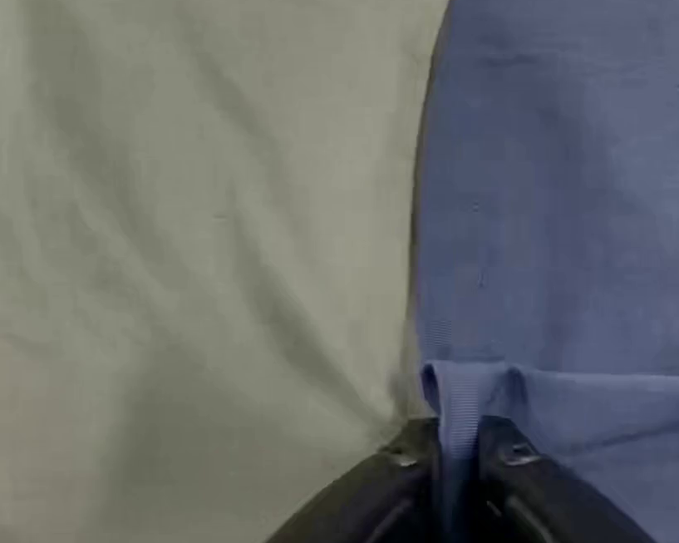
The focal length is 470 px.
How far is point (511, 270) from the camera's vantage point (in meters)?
0.155

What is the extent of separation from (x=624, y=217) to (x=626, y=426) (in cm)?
7.8

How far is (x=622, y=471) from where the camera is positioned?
0.137 m

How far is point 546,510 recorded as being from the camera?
0.076 m

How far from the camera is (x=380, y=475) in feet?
0.325

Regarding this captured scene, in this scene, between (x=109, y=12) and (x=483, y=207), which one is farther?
(x=109, y=12)

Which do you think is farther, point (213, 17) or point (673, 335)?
point (213, 17)

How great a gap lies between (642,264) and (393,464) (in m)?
0.118

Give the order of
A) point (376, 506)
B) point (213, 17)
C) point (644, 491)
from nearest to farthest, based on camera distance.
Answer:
point (376, 506) < point (644, 491) < point (213, 17)

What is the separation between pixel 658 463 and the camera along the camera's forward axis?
5.30 inches

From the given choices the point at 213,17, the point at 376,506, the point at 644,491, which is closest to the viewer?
the point at 376,506

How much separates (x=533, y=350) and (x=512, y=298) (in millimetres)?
19

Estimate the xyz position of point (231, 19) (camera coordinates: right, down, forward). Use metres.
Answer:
(-0.048, -0.100, 0.174)

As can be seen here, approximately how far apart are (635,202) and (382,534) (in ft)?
0.482

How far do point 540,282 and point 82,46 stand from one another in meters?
0.213

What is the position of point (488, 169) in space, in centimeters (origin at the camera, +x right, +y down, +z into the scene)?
(5.3, -3.7, 16.2)

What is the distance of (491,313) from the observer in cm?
15.1

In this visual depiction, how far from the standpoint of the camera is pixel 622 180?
6.11 inches

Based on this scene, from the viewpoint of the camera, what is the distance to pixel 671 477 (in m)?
0.133

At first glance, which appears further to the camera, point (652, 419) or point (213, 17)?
point (213, 17)

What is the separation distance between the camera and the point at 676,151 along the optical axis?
155 mm

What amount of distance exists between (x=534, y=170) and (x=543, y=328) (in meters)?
0.059

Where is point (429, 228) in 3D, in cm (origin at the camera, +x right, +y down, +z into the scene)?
(3.0, -1.5, 15.7)
